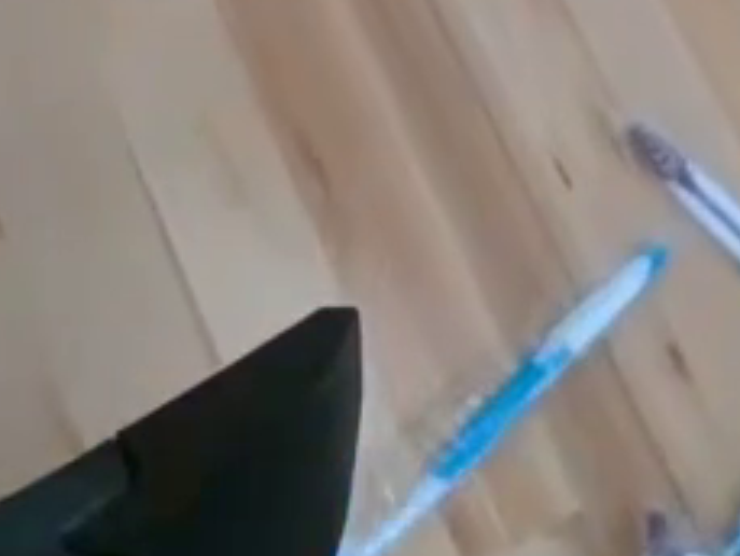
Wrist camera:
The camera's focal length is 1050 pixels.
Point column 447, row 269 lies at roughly 0.353 metres from the camera.
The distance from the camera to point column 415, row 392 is 0.338 metres.
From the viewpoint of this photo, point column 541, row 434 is 0.344 metres away.
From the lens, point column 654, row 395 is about 0.358 metres away.
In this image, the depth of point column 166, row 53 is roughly 0.350 metres.
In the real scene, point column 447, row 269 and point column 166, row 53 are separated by 0.117 metres, point to point.
